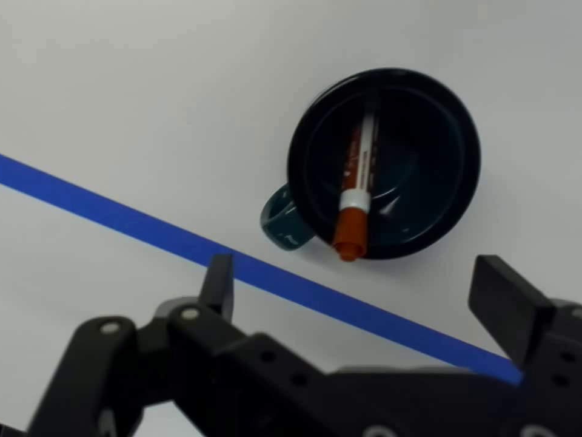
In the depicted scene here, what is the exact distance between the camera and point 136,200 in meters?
0.343

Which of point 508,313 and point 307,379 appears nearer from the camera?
point 307,379

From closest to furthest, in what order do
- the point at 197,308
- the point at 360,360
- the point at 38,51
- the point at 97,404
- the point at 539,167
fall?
the point at 97,404 → the point at 197,308 → the point at 38,51 → the point at 539,167 → the point at 360,360

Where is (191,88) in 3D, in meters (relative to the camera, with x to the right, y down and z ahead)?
(-0.072, -0.093, 0.316)

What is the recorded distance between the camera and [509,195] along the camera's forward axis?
341 mm

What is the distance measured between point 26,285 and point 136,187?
136 millimetres

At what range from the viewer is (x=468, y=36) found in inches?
12.02

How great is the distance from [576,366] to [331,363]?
12.41 inches

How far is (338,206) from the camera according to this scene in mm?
265

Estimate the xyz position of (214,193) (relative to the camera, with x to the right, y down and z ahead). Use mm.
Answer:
(-59, -19, 341)

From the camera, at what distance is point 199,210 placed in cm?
34.6

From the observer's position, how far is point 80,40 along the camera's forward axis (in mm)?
306

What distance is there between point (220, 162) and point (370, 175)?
0.404 ft

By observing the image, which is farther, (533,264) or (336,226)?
(533,264)

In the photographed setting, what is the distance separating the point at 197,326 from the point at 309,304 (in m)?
0.269

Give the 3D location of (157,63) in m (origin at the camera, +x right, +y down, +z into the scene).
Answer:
(-0.094, -0.110, 0.311)

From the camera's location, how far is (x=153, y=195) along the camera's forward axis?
0.342 meters

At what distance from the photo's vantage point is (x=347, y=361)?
15.33 inches

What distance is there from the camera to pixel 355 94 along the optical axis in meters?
0.230

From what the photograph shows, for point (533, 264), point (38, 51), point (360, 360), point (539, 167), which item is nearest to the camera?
point (38, 51)

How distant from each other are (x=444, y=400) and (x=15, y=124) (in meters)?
0.351

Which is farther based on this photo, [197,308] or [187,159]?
[187,159]

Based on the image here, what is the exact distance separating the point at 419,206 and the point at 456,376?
0.190 metres
